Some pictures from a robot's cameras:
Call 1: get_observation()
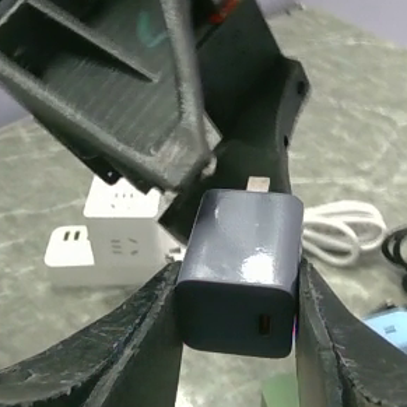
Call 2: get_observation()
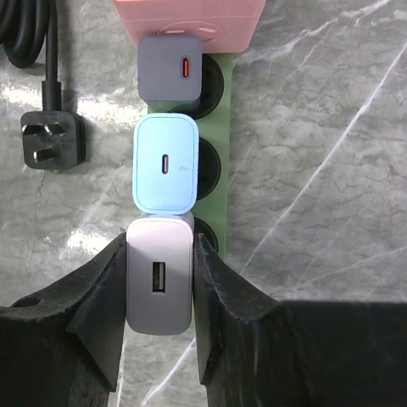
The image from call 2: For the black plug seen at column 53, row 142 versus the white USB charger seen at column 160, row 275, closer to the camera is the white USB charger.
